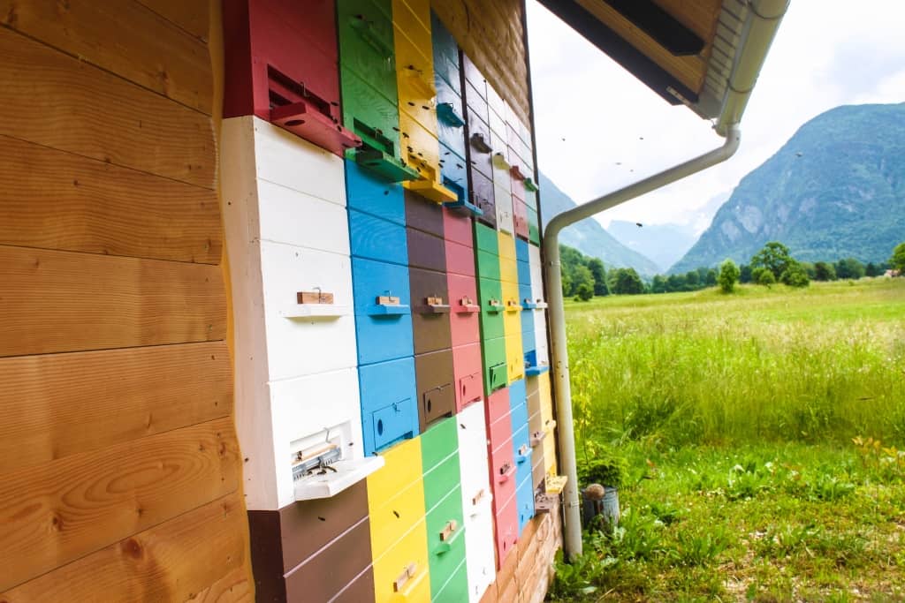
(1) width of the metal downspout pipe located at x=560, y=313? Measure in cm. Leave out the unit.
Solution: 9.0
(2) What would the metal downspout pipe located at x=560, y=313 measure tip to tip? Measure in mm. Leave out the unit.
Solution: 2300
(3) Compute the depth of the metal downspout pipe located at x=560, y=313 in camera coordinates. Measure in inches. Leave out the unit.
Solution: 133.6
